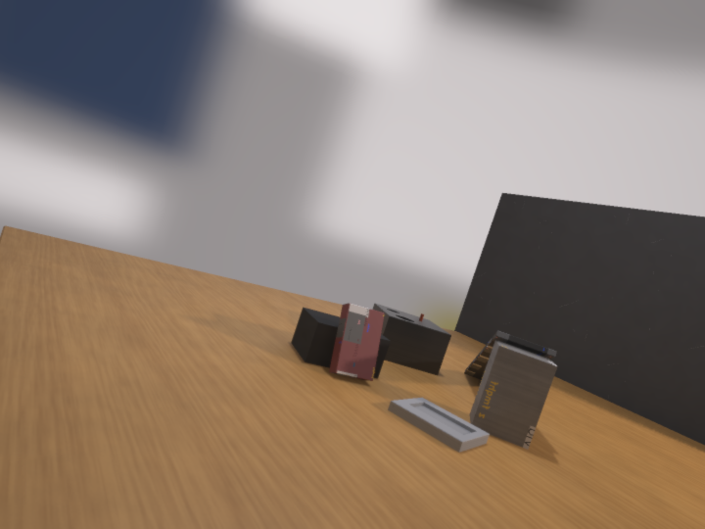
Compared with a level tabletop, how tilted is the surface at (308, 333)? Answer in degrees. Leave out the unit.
89
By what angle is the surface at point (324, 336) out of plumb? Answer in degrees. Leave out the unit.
0
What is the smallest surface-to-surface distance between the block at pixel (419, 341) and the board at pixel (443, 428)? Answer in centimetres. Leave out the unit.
15
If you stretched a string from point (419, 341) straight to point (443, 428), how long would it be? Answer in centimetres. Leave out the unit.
23
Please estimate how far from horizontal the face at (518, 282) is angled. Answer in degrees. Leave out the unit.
90
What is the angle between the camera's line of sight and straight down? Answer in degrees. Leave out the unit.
88
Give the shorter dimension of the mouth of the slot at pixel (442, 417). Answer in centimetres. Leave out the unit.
3
